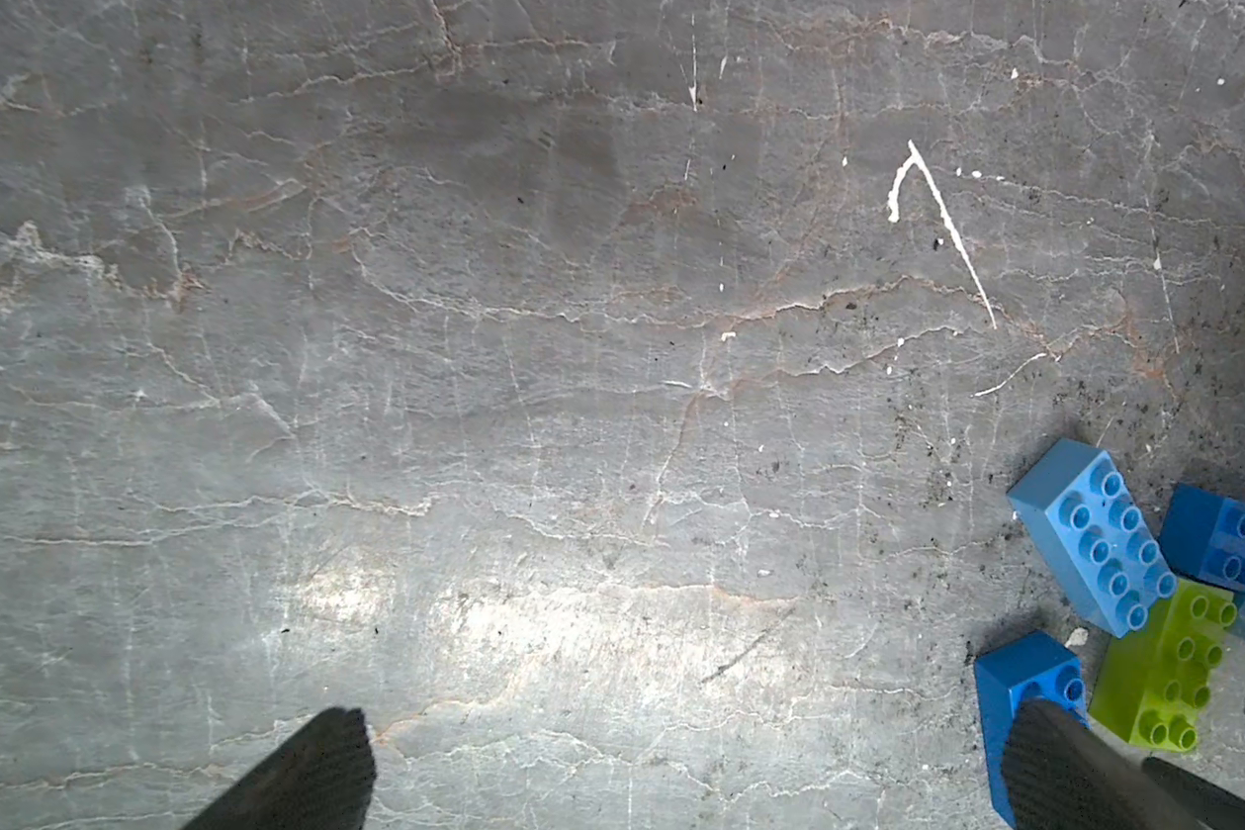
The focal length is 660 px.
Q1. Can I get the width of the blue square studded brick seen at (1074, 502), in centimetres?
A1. 3.7 cm.

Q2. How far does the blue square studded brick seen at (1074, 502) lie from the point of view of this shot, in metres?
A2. 0.229 m.

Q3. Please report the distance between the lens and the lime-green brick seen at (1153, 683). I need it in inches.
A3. 10.1 in.

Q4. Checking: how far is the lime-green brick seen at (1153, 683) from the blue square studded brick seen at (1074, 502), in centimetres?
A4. 9.0 cm.

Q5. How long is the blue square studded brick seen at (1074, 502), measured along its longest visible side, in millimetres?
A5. 70 mm.

